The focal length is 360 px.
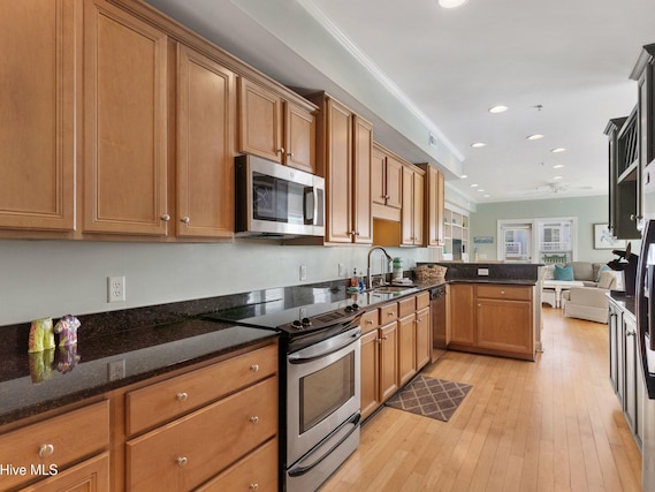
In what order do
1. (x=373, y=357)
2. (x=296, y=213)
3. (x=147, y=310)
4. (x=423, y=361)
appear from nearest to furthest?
(x=147, y=310), (x=296, y=213), (x=373, y=357), (x=423, y=361)

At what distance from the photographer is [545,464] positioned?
7.32 ft

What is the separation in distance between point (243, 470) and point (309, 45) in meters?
2.29

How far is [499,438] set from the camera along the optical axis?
2530 mm

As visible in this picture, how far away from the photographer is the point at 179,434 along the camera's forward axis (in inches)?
49.9

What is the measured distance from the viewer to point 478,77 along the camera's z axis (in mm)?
3041

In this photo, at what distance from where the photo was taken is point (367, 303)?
2.59 metres

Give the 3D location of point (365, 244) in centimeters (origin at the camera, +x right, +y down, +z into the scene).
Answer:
(33, -1, 312)

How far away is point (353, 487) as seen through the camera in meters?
2.00

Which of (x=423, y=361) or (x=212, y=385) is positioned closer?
(x=212, y=385)

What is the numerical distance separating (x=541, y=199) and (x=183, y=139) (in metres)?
10.4

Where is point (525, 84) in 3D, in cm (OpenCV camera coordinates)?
(173, -141, 315)

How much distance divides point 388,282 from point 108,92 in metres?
3.45

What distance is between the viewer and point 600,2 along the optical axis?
7.06ft

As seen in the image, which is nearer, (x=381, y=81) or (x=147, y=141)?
(x=147, y=141)

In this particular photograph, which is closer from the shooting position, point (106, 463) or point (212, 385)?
point (106, 463)

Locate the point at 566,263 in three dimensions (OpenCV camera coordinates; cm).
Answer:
(602, 43, 908)

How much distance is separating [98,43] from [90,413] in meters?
1.32

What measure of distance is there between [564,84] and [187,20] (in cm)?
312

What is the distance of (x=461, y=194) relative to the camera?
8.93 meters

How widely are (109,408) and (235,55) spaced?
74.8 inches

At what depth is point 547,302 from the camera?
811cm

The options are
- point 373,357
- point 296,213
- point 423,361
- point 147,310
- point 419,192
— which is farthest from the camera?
point 419,192
